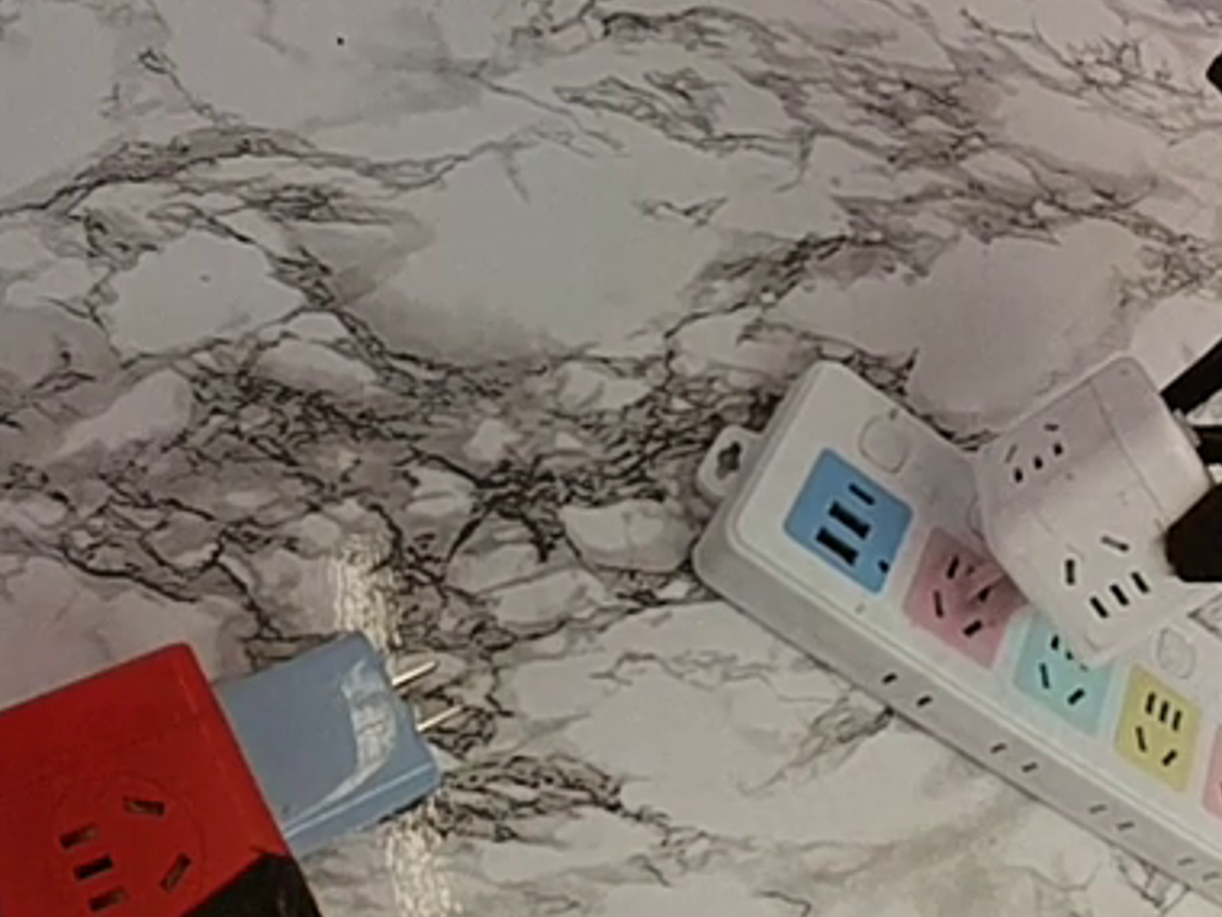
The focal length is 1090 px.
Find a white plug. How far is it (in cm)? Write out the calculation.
Position in the image: (1088, 481)
Edge pixels: (1012, 578), (1197, 455)
Span in the image = √((1197 − 1012)² + (578 − 455)²) = 222 px
True span ≈ 5.7 cm
Depth = focal length × true span / span in the image = 1090 × 5.7 / 222 = 28.0 cm
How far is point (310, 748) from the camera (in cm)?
21.7
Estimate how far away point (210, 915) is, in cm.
7.7
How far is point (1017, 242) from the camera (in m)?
0.46
